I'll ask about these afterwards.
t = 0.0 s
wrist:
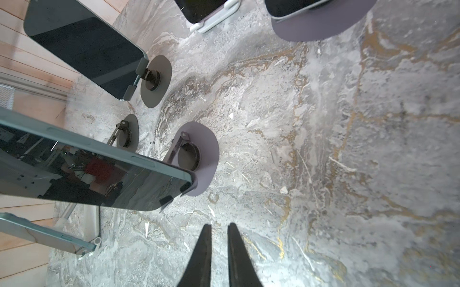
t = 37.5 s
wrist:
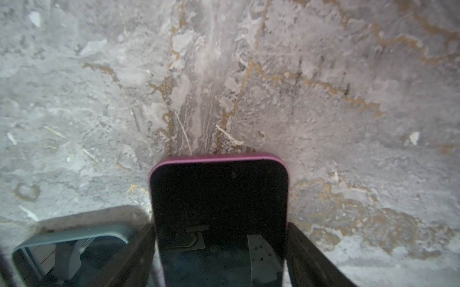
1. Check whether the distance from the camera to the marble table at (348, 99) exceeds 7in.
No
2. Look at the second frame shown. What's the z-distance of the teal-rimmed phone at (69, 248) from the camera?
3.5in
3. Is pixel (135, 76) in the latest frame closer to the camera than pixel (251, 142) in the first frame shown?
Yes
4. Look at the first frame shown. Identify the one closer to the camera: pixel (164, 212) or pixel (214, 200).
Pixel (214, 200)
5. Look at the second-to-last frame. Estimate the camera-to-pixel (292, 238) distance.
5.0in
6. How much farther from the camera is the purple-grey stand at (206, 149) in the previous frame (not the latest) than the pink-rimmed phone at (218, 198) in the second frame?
4.1in
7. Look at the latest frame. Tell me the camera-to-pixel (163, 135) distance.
3.4in
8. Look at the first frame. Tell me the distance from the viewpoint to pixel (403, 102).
4.0in
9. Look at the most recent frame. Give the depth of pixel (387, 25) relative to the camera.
3.0in
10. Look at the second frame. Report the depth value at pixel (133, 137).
3.4in
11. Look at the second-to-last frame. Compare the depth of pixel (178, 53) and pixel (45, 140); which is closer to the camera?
Pixel (45, 140)
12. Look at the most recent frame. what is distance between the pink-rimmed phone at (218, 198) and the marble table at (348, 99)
3.3in
